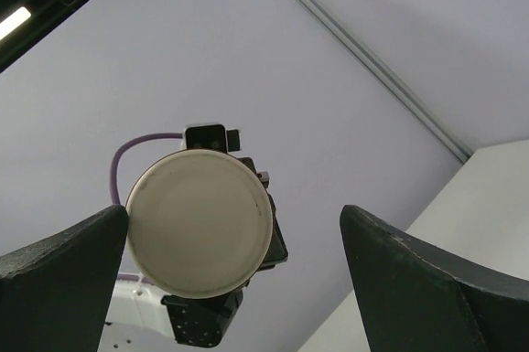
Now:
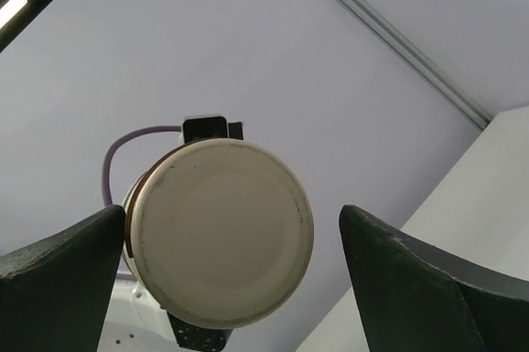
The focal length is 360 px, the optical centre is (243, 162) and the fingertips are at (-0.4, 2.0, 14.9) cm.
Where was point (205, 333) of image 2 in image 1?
[203, 326]
